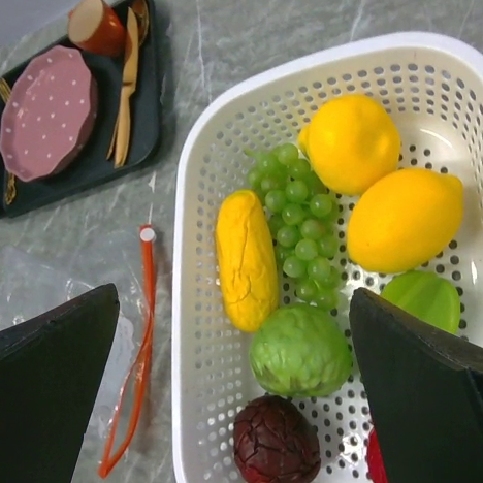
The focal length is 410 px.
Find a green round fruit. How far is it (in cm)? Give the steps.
Position in the image: (300, 356)
Endpoints: (301, 303), (301, 396)
Span in pixels = 396 - 303 = 93 px
Real span ≈ 6.6 cm
Depth = focal length × real span / span in pixels = 410 × 6.6 / 93 = 29.1 cm
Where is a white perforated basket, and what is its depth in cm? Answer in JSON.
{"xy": [445, 95], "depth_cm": 28.7}
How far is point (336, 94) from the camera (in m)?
0.32
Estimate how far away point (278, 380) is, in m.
0.28
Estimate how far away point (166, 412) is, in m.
0.41
